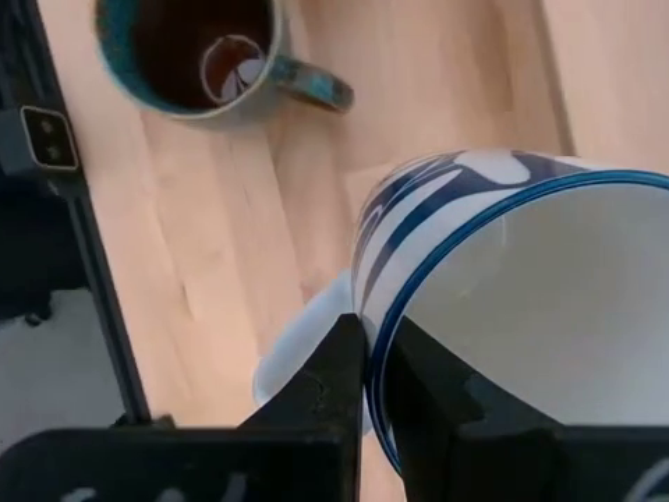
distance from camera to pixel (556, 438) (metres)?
The depth is 0.038 m.
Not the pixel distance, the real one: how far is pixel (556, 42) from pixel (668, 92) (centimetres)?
Best guess: 5.3 cm.
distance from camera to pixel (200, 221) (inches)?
The camera is 13.9 in from pixel (200, 221).
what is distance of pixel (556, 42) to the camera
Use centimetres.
Maybe 19.4 cm.
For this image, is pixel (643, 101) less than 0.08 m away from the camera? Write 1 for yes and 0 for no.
0
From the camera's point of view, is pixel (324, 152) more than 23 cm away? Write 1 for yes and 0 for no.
1
